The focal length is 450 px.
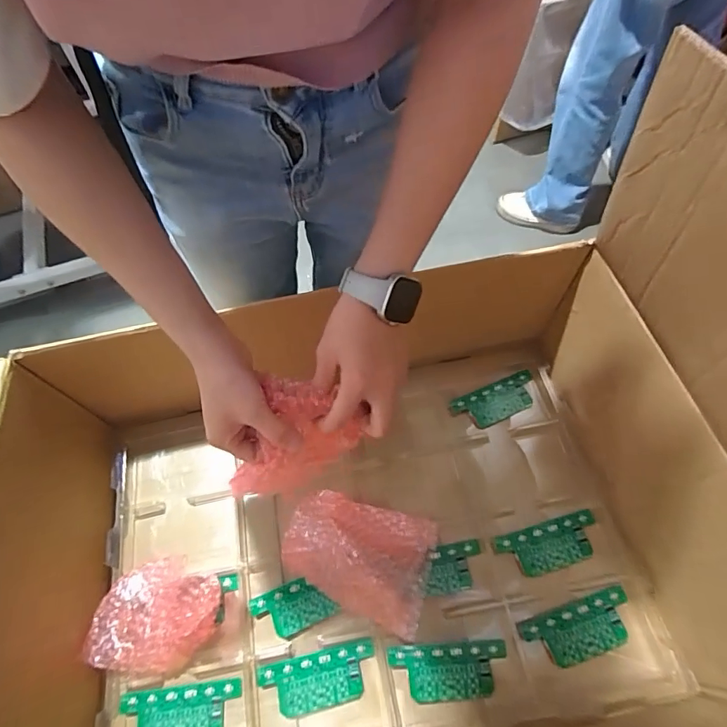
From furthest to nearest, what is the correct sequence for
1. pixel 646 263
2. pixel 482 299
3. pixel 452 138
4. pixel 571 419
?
1. pixel 482 299
2. pixel 571 419
3. pixel 646 263
4. pixel 452 138

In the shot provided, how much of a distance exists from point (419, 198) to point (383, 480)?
476 mm

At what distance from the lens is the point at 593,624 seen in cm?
54.5

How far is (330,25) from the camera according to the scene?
0.25m

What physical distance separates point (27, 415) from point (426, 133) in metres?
0.52

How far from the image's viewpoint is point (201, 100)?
0.33m

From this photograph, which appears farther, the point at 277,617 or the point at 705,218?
the point at 277,617

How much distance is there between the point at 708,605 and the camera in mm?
477

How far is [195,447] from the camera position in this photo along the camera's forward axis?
0.68 meters

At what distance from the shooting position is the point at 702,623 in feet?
1.60

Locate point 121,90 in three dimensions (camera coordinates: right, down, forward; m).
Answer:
(-0.193, -0.217, 0.345)

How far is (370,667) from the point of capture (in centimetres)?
53.6

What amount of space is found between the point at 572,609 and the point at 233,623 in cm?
41.0

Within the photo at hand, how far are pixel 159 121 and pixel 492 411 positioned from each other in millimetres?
547

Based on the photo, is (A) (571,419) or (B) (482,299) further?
(B) (482,299)

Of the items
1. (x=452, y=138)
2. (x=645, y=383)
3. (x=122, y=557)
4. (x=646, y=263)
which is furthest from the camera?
(x=122, y=557)

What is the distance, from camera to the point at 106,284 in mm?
1510

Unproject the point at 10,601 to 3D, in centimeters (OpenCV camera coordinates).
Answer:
(-34.7, 23.3, 43.3)

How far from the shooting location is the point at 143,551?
61.9cm

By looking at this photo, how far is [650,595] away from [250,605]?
18.84 inches

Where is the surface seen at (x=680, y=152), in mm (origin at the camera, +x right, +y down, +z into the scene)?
(244, -164, 354)

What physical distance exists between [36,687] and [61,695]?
39 mm

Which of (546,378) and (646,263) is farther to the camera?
(546,378)
